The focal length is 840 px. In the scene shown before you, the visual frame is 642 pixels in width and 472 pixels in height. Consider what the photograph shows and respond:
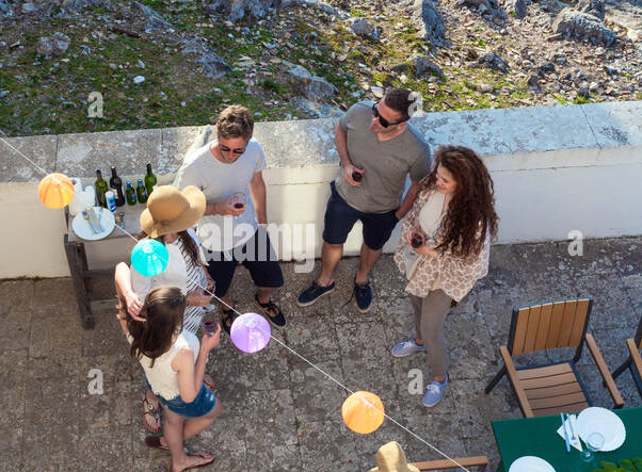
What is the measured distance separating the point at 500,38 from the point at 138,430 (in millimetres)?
9175

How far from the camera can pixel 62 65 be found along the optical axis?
310 inches

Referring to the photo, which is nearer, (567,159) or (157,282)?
(157,282)

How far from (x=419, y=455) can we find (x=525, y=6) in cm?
1019

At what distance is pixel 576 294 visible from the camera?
596cm

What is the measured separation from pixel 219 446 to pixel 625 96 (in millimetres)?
8762

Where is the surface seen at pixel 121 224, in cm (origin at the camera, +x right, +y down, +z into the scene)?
(-122, -7, 503)

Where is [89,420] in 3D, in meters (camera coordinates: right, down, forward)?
(-1.43, 1.14, 5.02)

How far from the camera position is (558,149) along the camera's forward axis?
547 cm

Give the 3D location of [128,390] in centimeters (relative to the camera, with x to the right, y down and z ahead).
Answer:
(-122, 98, 517)

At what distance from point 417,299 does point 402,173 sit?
978 millimetres

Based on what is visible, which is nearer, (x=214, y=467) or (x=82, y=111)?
(x=214, y=467)

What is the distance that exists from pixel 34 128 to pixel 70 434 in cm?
301

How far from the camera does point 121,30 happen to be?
8.65m

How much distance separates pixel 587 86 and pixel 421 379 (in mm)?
7279

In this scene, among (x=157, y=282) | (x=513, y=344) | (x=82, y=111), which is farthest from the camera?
(x=82, y=111)

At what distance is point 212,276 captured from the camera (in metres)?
5.27

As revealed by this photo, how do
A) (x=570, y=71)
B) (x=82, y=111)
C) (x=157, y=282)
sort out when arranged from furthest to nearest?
(x=570, y=71), (x=82, y=111), (x=157, y=282)

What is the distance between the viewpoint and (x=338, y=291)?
5806mm

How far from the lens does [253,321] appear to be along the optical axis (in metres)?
4.19

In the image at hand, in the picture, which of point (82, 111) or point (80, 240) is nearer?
point (80, 240)

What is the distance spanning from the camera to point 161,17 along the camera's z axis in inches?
361

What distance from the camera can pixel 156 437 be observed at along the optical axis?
4.88 meters
